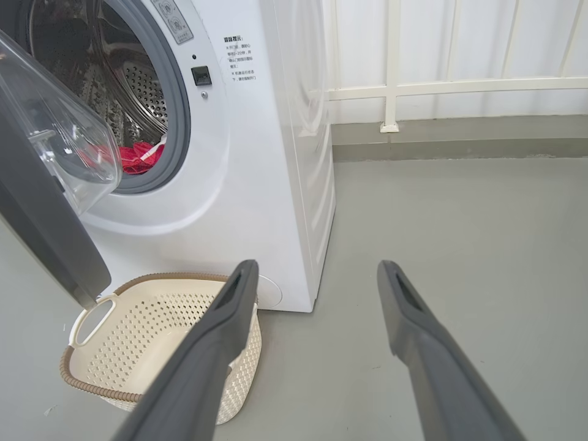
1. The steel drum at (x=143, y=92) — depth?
Depth: 26.4 inches.
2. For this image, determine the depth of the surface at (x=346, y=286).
26.4 inches.
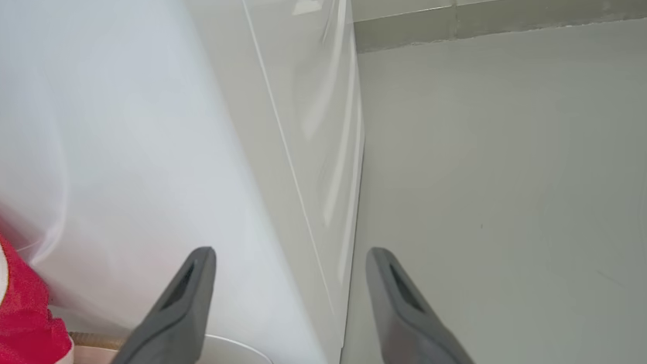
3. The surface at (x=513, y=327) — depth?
Depth: 16.4 inches.
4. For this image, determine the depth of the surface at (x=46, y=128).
7.0 inches.
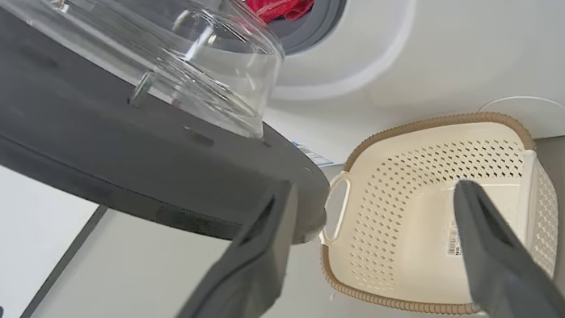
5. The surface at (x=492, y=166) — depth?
Depth: 19.7 inches.
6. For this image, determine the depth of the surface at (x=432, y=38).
14.7 inches.
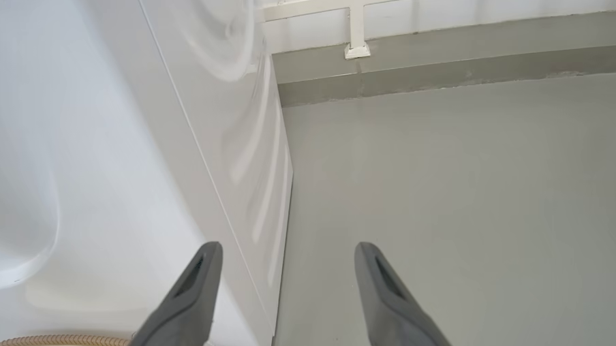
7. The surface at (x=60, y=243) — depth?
Depth: 10.3 inches.
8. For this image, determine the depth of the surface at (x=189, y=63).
10.0 inches.
